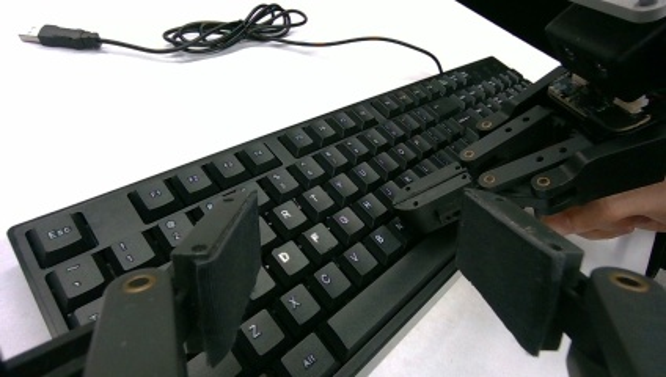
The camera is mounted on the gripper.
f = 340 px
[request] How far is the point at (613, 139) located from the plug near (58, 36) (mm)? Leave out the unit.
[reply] 331
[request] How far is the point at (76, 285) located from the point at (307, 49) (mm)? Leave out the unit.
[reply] 268
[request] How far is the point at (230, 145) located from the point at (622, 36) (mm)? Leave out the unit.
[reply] 201
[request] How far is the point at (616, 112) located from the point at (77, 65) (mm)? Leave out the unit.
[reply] 313
